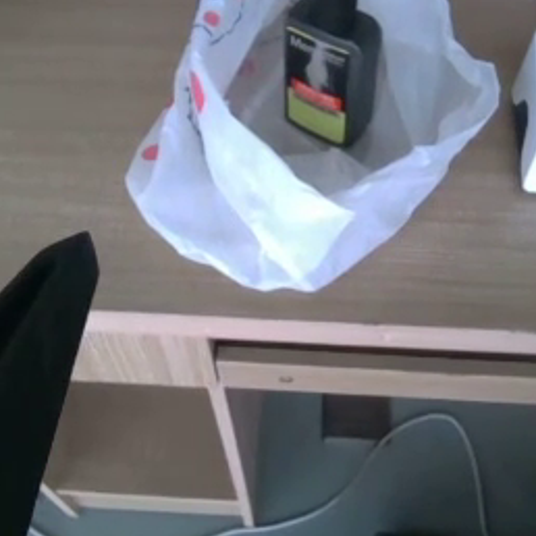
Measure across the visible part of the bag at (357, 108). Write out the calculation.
Actual size ≈ 17.2 cm
Edge pixels: (193, 30), (453, 155)
Size in the image = √((453 − 193)² + (155 − 30)²) = 288 px
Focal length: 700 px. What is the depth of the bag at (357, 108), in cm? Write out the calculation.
Distance = focal length × actual size ÷ size in the image = 700 × 17.2 ÷ 288 = 41.8 cm
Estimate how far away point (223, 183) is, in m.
0.417
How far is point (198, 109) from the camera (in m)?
0.408
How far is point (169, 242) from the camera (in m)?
0.426
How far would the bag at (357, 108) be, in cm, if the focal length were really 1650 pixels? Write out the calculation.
Distance = focal length × actual size ÷ size in the image = 1650 × 17.2 ÷ 288 = 98.5 cm
